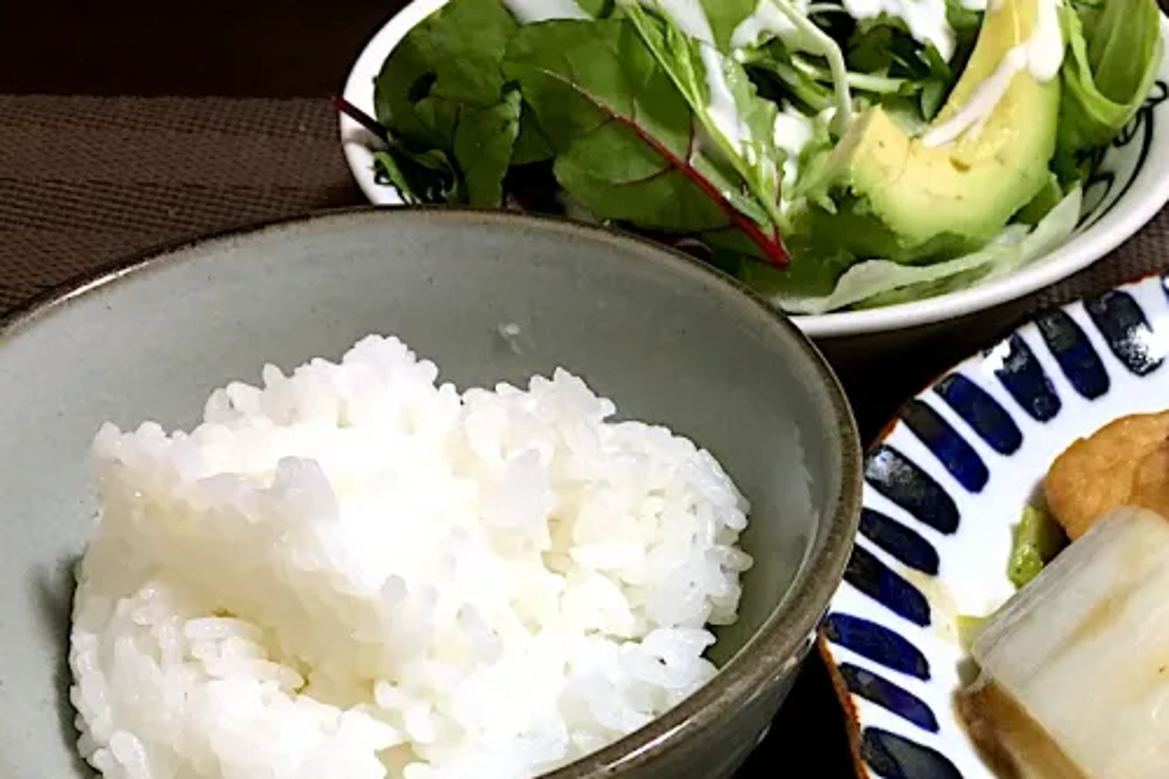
<question>Give me the direct distance from the avocado slice at <964, 136> to the green glazed bowl at <155, 352>. Measure in centimetres.</question>
<answer>15.1 cm</answer>
<question>Quick one: depth of the green glazed bowl (centimetres)?</question>
<answer>30.9 cm</answer>
